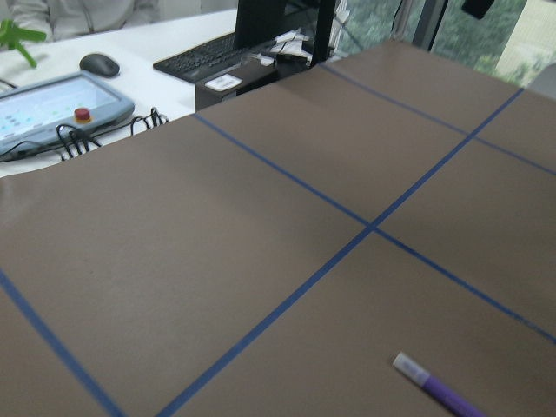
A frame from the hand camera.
| straight-line distance pixel (239, 74) to pixel (238, 154) (mm) | 322 |
| pixel (136, 96) depth beyond pixel (17, 378) (mm) | 514 |
| farther of pixel (239, 74) and pixel (238, 154) | pixel (239, 74) |
| farther from camera (pixel (331, 277) vs pixel (501, 192)) | pixel (501, 192) |
| depth reading for pixel (59, 215) (mm) | 508 |
| dist pixel (59, 215) to pixel (17, 378) (mm) | 205 |
